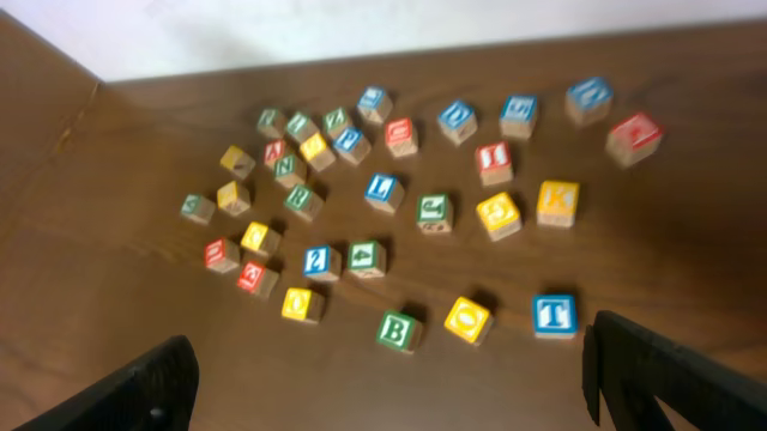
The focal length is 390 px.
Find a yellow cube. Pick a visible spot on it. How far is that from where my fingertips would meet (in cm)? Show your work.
Where the fingertips would meet: at (379, 356), depth: about 9.5 cm
Yellow cube: at (557, 198), depth: about 34.6 cm
Ahead = object depth - fingertip depth = 34.6 - 9.5 = 25.1 cm
Right of the fingertips: about 15.9 cm
Down from the fingertips: about -4.9 cm
Straight-line distance = sqrt(ahead^2 + right^2 + down^2) = sqrt(25.1^2 + 15.9^2 + (-4.9)^2) = 30.1 cm
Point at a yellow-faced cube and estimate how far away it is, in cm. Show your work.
Pixel: (233, 195)
Edges: (222, 187), (245, 210)
Apparent size = sqrt((245 - 222)^2 + (210 - 187)^2) = 33 px
Physical size: about 4.3 cm
Depth = focal length * physical size / apparent size = 390 * 4.3 / 33 = 50.8 cm
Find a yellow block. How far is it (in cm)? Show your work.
Pixel: (467, 317)
Edges: (458, 336), (475, 303)
Apparent size = sqrt((475 - 458)^2 + (336 - 303)^2) = 37 px
Physical size: about 3.2 cm
Depth = focal length * physical size / apparent size = 390 * 3.2 / 37 = 33.7 cm
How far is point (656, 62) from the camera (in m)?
0.39
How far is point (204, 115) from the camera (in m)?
0.66
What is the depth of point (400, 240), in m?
0.42
